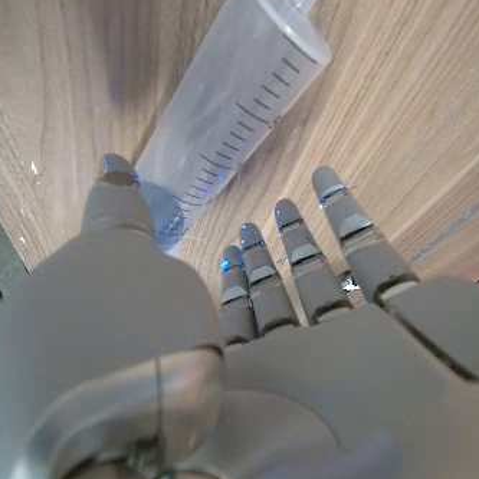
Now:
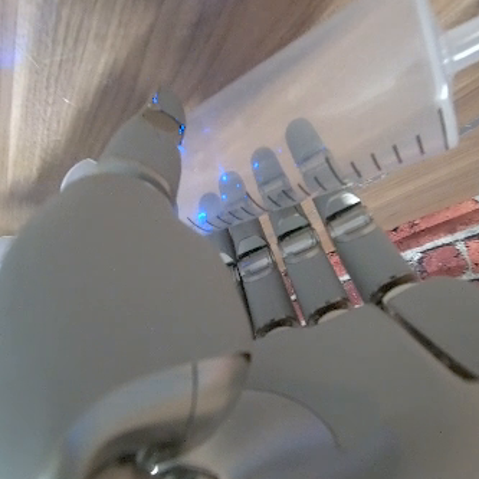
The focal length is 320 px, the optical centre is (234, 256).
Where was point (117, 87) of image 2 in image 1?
hidden
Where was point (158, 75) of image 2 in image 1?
hidden
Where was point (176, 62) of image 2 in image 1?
hidden
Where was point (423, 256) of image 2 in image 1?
out of view
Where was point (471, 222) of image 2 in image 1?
out of view
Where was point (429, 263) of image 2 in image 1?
out of view
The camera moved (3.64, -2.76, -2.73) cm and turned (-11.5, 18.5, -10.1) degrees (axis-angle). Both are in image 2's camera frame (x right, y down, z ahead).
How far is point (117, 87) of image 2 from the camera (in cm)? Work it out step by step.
Same point in image 1: hidden, so can't triangulate
Estimated depth ~ 19.1 cm
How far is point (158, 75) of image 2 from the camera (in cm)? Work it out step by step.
Same point in image 1: hidden, so can't triangulate
Estimated depth ~ 18.8 cm
